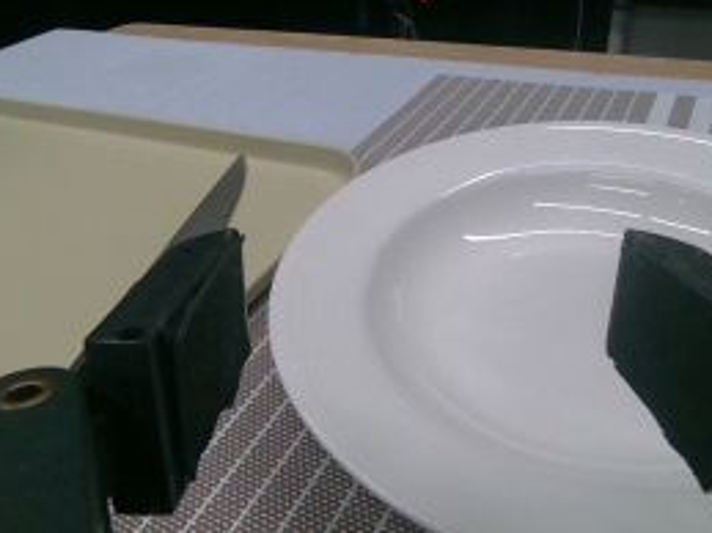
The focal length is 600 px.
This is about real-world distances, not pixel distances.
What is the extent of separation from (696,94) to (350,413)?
0.33 meters

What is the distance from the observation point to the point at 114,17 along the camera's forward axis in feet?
4.43

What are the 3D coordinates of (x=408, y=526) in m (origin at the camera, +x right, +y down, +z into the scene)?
(0.015, 0.072, 0.166)

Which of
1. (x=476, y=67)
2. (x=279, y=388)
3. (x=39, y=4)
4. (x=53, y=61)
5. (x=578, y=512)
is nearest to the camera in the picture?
(x=578, y=512)

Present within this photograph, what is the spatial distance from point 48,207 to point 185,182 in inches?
2.98

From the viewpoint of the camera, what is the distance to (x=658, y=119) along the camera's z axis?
339mm

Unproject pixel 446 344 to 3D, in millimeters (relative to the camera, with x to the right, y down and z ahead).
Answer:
(32, 28, 210)

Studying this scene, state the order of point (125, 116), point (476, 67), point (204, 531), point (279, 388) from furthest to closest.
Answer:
point (476, 67), point (125, 116), point (279, 388), point (204, 531)

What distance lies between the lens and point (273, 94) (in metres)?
0.44

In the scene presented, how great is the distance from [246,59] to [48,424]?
501 millimetres

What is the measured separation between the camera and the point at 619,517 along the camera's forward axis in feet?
0.43

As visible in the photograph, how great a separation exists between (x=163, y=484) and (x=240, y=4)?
1.66 m

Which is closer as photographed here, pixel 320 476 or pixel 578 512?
pixel 578 512

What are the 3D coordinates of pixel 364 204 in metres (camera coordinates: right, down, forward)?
(0.004, -0.025, 0.242)

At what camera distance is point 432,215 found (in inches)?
9.63

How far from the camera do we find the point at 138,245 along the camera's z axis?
29.3 centimetres

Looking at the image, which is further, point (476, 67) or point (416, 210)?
point (476, 67)

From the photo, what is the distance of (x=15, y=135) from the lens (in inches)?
16.88

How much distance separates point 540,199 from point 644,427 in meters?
0.11

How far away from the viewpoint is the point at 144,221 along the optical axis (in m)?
0.31

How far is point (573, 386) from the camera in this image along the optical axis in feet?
0.64

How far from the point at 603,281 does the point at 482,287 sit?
49 mm

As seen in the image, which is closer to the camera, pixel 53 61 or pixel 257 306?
pixel 257 306
